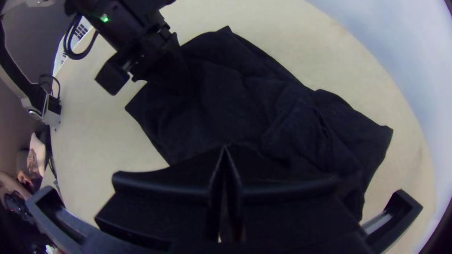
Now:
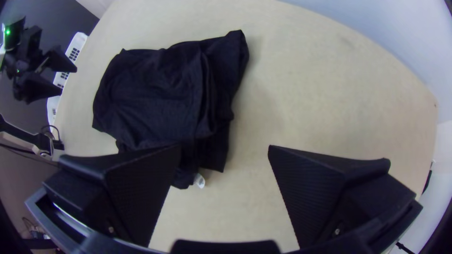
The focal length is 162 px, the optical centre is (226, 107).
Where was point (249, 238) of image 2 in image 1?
out of view
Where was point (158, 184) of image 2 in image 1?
on the gripper
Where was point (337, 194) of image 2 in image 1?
on the gripper
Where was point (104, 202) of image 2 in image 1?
on the gripper
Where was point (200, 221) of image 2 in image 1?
out of view
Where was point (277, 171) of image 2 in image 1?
on the gripper
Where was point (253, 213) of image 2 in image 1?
out of view
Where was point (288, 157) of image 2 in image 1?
on the gripper
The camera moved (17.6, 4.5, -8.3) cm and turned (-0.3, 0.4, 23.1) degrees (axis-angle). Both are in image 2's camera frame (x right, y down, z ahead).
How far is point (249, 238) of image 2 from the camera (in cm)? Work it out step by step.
Match in image 1: out of view, so can't triangulate
Depth ≈ 17.3 cm
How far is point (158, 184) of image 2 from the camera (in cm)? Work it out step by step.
Match in image 1: it moves with the camera, so can't triangulate
Depth ≈ 7.1 cm
